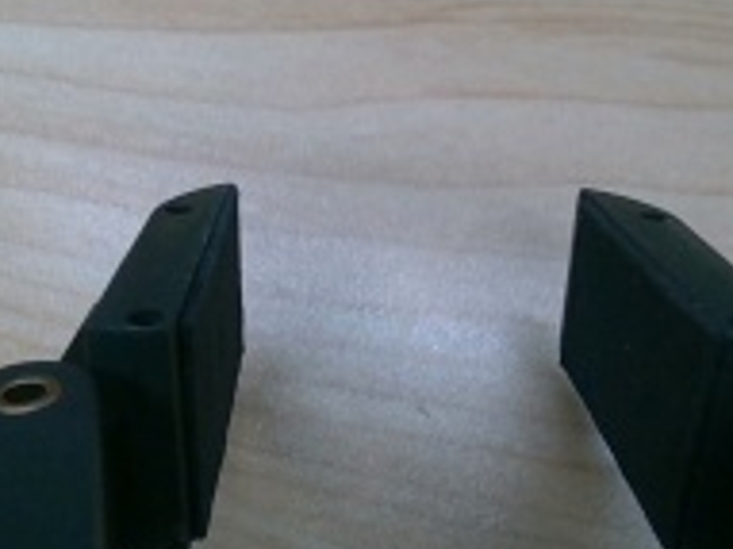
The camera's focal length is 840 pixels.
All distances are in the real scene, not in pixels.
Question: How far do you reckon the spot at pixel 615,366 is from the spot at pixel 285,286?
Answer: Around 5 centimetres

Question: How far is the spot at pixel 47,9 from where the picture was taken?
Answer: Around 14 centimetres

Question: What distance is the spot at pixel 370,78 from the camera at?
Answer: Around 13 centimetres

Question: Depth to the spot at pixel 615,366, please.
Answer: Around 9 centimetres

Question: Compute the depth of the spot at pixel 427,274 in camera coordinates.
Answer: Around 12 centimetres

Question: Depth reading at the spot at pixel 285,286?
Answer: Around 12 centimetres

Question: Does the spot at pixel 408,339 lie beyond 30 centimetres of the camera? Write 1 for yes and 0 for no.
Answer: 0

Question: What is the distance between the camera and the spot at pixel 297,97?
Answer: Around 13 centimetres

